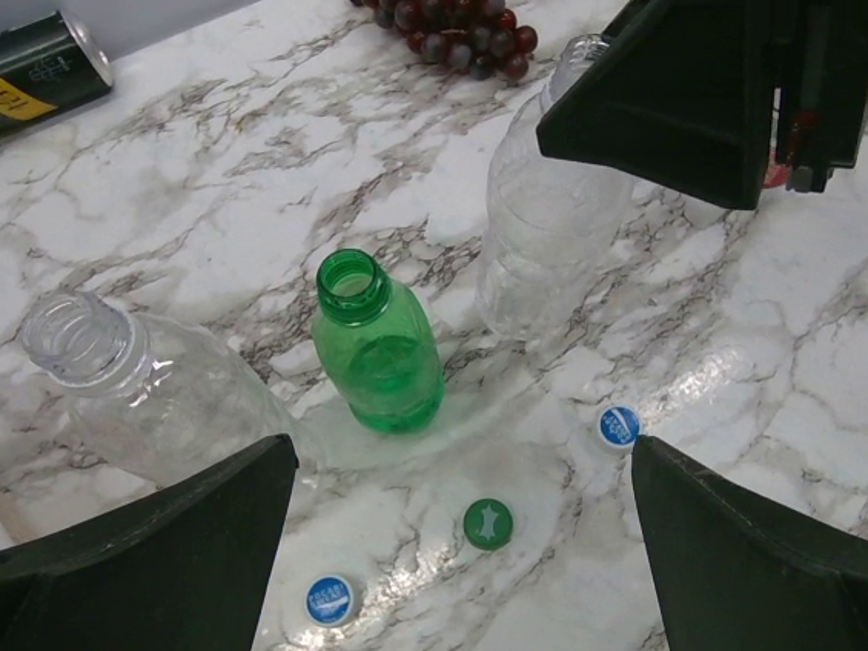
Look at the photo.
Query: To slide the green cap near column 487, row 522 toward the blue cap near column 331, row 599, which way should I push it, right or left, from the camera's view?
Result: Left.
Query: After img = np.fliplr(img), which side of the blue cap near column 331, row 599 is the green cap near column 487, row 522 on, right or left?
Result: Left.
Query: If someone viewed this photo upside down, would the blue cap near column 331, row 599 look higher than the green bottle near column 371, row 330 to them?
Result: Yes.
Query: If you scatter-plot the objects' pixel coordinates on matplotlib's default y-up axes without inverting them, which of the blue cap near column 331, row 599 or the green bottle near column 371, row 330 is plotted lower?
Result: The green bottle.
